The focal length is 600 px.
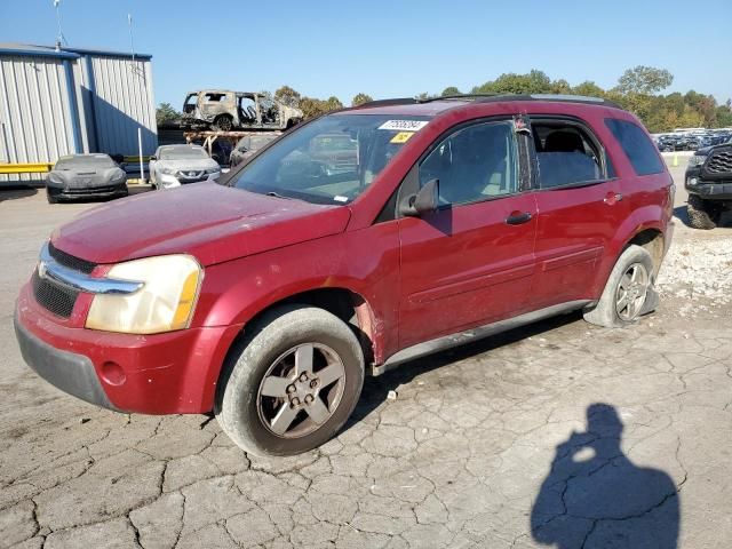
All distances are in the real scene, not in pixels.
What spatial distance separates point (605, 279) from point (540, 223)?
3.60 feet

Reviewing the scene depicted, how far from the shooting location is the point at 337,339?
304 centimetres

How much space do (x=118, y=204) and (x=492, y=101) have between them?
246cm

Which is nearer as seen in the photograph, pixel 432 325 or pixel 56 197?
pixel 432 325

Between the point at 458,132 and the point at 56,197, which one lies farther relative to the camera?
the point at 56,197

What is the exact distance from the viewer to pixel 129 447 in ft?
10.2

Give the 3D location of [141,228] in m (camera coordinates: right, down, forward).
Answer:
(-1.12, -0.23, 2.97)

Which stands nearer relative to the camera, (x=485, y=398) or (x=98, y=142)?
(x=485, y=398)

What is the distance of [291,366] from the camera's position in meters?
3.00

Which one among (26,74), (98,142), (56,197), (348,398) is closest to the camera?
(348,398)

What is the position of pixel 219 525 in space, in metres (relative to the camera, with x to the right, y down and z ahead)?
(-0.62, 1.05, 2.51)

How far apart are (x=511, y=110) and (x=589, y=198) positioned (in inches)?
35.1

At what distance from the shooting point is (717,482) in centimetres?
285

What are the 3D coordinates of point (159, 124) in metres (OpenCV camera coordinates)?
(-10.26, -7.47, 29.67)

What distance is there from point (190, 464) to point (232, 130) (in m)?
26.2

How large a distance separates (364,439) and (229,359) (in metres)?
0.90

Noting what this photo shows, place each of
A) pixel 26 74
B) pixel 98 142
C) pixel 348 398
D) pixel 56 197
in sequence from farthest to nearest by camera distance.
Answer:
1. pixel 98 142
2. pixel 26 74
3. pixel 56 197
4. pixel 348 398

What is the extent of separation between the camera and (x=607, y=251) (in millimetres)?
4504

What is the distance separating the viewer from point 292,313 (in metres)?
2.93

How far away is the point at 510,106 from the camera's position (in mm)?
3963

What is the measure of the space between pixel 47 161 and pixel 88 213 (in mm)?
19660

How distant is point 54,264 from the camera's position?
2996 mm

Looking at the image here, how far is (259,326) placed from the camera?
9.37 ft
